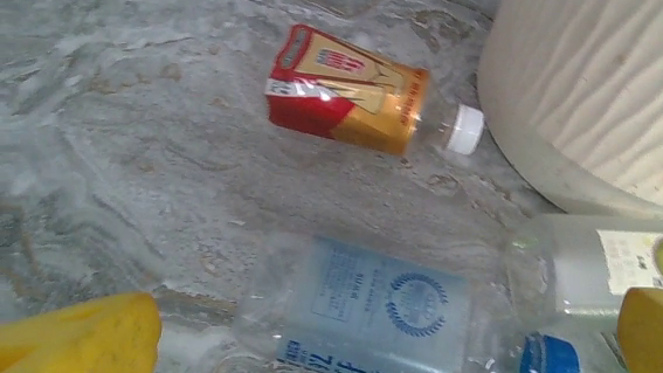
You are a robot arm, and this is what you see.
Prompt: fingers to the blue label how far
I need it in cm. Round it. Return JSON.
Response: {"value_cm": 11}

Prompt: Robot, how far are your fingertips from the orange-red bottle (cm)? Round it. Return JSON.
Response: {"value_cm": 19}

